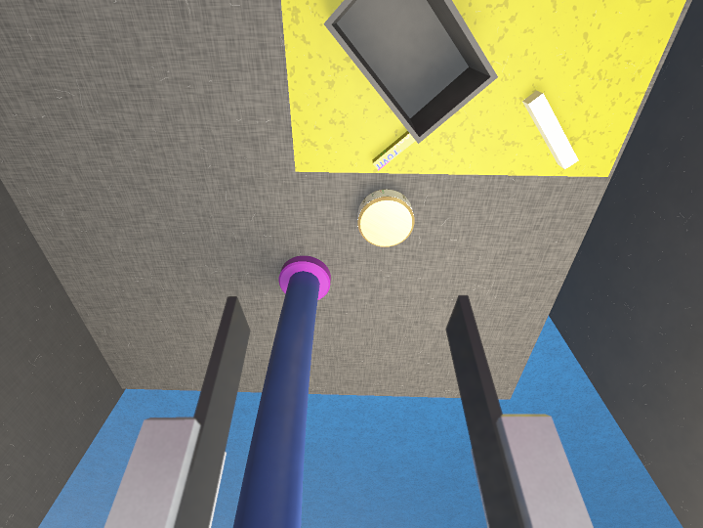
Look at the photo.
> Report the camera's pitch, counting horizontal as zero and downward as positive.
About 55 deg
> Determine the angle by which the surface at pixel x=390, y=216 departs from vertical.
About 90 deg
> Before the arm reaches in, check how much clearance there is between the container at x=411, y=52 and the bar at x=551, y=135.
About 3.2 inches
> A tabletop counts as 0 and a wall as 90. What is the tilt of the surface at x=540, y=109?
About 0 deg
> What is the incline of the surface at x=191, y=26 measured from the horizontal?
About 0 deg
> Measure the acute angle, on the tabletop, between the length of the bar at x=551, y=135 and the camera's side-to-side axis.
About 48 deg
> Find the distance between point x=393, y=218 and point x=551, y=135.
About 9.1 inches
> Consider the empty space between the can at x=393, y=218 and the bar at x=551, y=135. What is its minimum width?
About 7.6 inches
